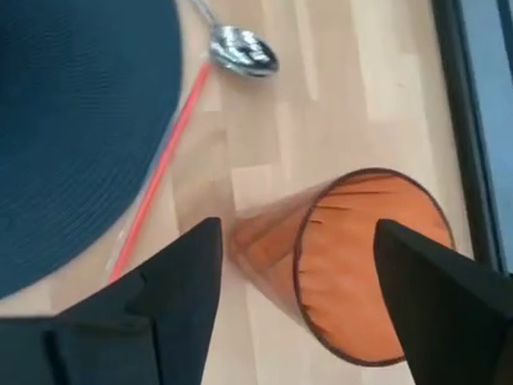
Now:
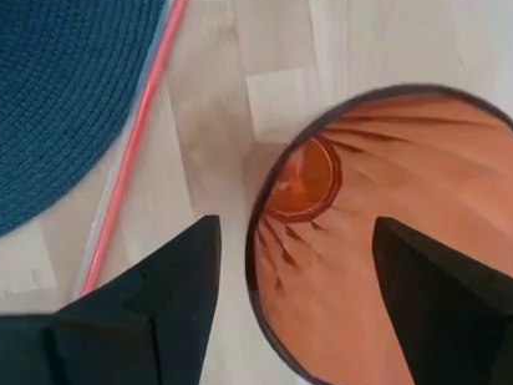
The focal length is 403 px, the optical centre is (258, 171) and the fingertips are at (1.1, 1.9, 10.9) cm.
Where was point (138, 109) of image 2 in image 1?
[147, 188]
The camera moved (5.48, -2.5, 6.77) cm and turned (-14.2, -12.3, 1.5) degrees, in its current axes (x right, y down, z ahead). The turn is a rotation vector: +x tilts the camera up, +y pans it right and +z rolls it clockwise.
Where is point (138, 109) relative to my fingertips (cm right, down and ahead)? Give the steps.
Same point in image 1: (147, 188)
Lens distortion: small
Corrected for the turn = (147, 188) rotated by (14.2, 12.3, -1.5) degrees = (234, 89)
Shift in x = 234 - 138 = 96 px
Pixels from centre = 234 - 258 = -24 px
Depth = (focal length × move right - pixels from centre × move ahead) / shift = (403 × 5.48 - (-24) × 6.77) / 96 = (2208.44 - (-162.48)) / 96 = 2370.92 / 96 = 24.7 cm
Right of the camera = (x - centre x) × depth / focal length = (138 - 258) × 24.7 / 403 = -7.4 cm
Down from the camera = (y - centre y) × depth / focal length = (109 - 171) × 24.7 / 403 = -3.8 cm
From the fingertips = (right, down, depth) - fingertips = (-7.4, -3.8, 24.7) - (1.1, 1.9, 10.9) = (-8.5, -5.7, 13.8) cm
Between the fingers? no
